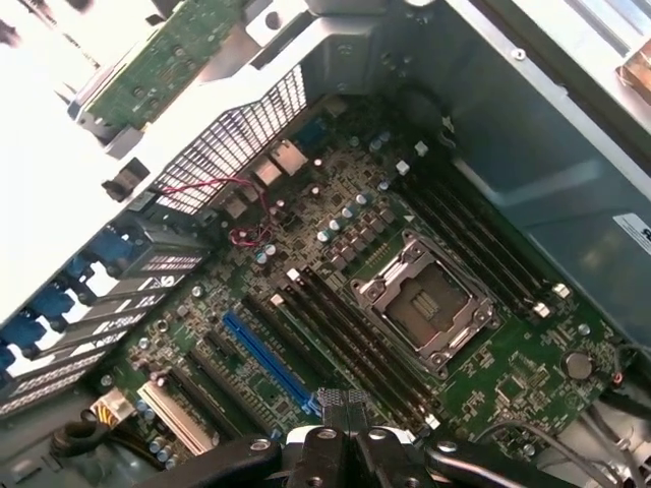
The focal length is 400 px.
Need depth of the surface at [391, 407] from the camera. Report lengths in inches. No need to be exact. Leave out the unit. 12
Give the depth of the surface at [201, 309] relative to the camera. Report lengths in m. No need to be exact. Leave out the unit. 0.32
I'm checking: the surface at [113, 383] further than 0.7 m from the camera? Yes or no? no
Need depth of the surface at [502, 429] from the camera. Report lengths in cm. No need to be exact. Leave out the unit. 30
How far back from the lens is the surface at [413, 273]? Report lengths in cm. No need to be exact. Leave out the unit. 31
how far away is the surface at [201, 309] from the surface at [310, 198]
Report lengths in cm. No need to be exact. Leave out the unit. 12
